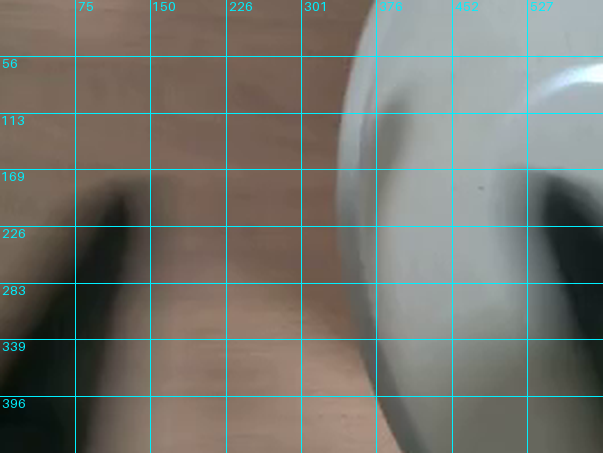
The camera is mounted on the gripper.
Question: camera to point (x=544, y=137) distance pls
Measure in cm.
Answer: Approx. 19.5 cm.

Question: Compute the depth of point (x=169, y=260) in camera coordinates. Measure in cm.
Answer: Approx. 17.7 cm.

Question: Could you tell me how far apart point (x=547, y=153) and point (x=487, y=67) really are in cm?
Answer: Approx. 3.3 cm.

